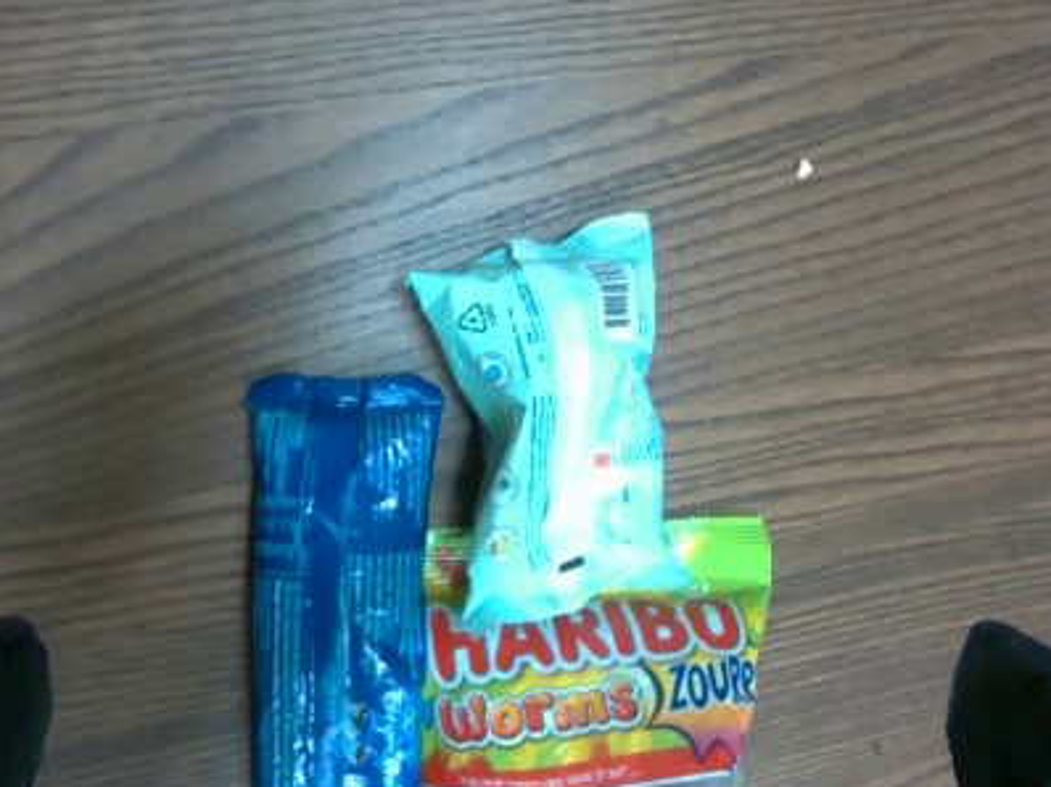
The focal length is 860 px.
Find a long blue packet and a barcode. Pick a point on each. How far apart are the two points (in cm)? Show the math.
Long blue packet: at (344, 429), depth ≈ 27.0 cm
Barcode: at (616, 273), depth ≈ 27.6 cm
Difference in the image plane ≈ 10.0 cm
Depth difference = 27.6 - 27.0 = 0.6 cm
Total distance = sqrt(difference in the image plane^2 + depth difference^2) = sqrt(10.0^2 + 0.6^2) = 10.0 cm
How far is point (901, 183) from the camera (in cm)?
32.6
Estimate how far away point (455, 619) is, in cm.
28.3
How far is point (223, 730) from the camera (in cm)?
28.8
